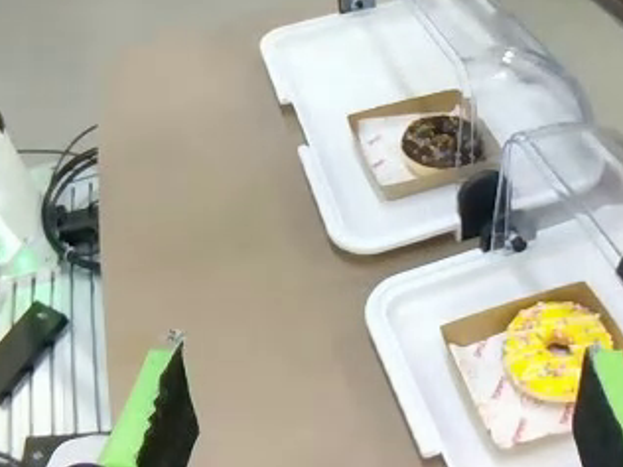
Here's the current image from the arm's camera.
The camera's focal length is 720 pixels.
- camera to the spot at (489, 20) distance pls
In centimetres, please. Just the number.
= 70.8
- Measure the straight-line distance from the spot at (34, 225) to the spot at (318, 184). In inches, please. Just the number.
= 18.8
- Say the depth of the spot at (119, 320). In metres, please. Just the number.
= 0.706
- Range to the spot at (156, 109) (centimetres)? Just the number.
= 95.1
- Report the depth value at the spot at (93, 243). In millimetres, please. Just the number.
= 969
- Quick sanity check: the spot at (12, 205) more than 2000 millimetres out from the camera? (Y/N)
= N
